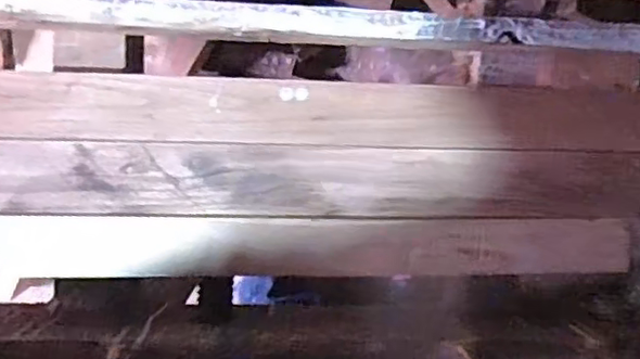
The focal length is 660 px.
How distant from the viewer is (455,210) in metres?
0.51

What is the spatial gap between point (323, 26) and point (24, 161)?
23.6 cm

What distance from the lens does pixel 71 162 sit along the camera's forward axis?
497 millimetres

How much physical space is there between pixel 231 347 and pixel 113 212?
133 millimetres

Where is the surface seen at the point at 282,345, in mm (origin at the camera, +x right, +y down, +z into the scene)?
(-29, 133, 531)

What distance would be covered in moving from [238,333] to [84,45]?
24.3 centimetres

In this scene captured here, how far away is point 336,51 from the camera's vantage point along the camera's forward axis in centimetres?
110.1

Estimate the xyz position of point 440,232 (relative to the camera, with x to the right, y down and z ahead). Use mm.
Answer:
(96, 42, 519)

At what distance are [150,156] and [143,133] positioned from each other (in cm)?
1.7

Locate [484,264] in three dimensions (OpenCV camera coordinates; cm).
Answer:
(13.1, 6.7, 51.5)

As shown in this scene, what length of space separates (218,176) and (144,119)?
66mm

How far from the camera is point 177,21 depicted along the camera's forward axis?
457 mm

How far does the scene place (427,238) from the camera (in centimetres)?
52.1

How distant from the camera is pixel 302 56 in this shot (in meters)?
1.07

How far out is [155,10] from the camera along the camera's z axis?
0.46 m

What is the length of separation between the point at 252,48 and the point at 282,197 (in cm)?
59.4

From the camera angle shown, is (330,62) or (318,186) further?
(330,62)

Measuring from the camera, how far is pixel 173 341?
1.570ft

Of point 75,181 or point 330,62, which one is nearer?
point 75,181

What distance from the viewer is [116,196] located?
0.50m
